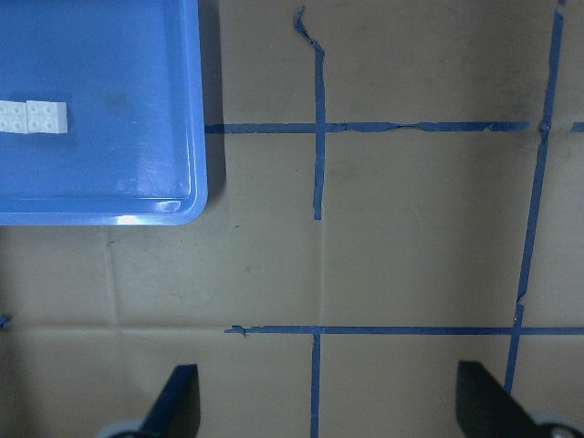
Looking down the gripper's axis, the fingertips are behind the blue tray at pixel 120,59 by 30.0cm.
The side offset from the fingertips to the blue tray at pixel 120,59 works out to 19.4cm to the left.
